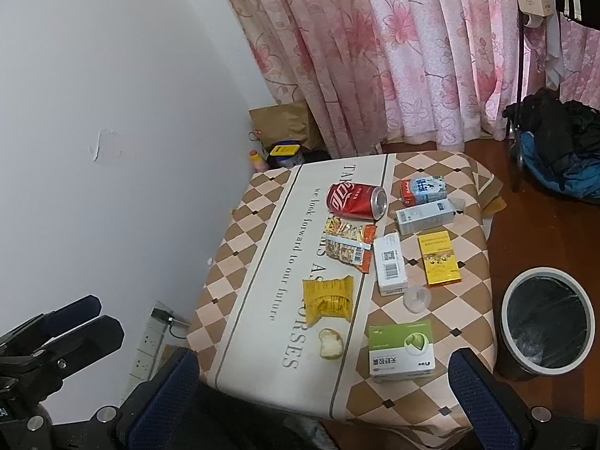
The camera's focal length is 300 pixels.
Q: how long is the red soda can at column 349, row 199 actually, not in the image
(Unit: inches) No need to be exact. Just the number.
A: 5
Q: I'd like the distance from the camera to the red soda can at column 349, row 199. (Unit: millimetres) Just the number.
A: 557
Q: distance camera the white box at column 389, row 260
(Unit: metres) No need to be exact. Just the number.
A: 0.47
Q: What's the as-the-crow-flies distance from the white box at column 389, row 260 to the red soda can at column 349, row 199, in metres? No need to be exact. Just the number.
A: 0.16
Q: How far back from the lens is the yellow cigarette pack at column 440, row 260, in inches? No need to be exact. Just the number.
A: 18
